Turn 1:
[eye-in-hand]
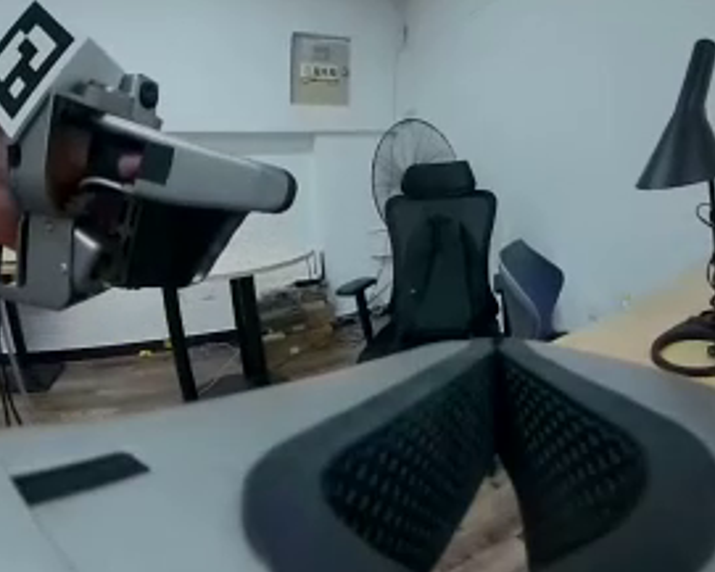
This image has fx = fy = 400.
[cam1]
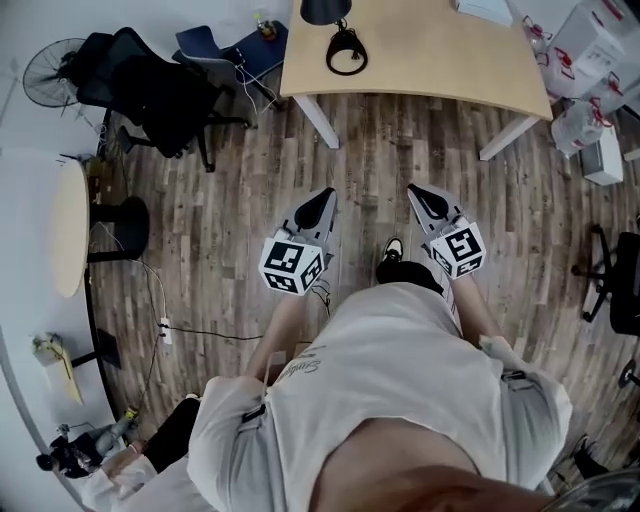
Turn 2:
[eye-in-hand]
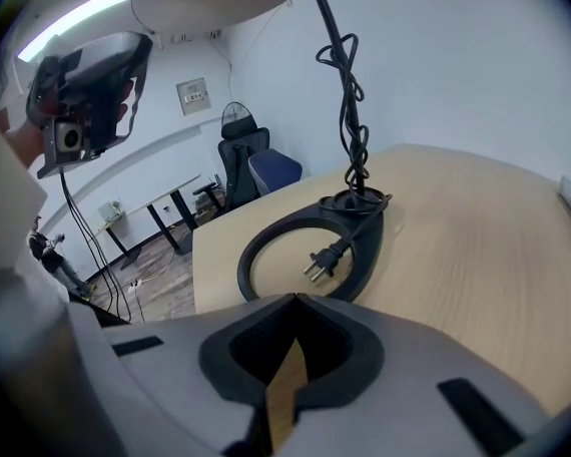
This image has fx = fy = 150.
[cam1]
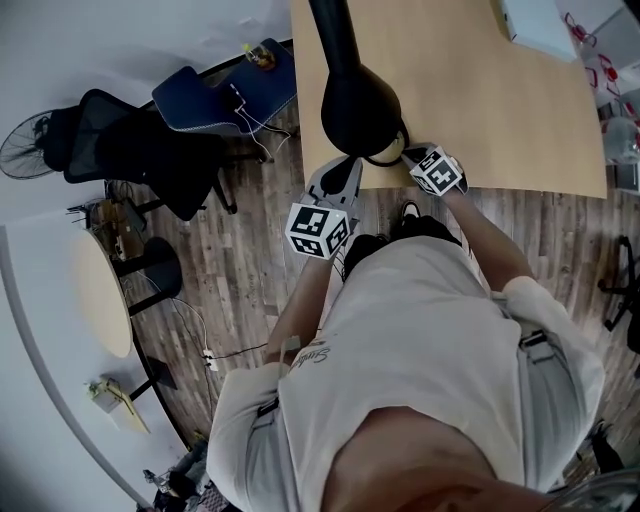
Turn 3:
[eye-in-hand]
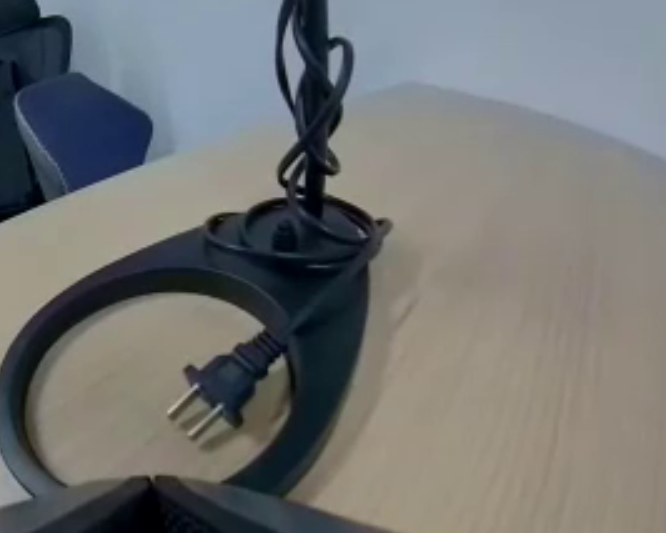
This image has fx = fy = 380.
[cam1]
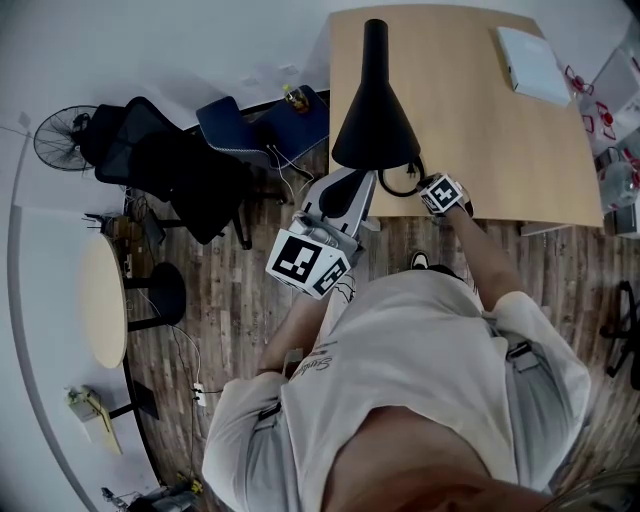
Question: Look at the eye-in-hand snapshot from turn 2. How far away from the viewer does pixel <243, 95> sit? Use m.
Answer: 1.79m

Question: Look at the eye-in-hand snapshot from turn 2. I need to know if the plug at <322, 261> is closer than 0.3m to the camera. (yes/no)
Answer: Yes

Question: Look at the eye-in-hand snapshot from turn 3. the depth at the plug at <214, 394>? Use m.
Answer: 0.13m

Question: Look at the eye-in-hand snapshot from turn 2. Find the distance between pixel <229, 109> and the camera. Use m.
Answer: 1.70m

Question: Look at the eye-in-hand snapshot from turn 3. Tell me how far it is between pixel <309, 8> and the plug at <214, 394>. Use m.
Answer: 0.16m

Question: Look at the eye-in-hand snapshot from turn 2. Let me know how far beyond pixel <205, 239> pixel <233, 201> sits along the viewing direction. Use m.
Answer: 0.91m

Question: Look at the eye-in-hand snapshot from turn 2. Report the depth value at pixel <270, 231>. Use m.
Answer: 0.21m

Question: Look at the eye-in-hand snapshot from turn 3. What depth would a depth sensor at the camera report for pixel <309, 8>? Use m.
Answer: 0.15m

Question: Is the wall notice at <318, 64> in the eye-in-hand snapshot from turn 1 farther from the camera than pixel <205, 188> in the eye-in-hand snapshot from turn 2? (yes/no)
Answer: Yes

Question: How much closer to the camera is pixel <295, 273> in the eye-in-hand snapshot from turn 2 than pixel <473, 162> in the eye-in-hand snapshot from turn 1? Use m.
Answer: 2.15m

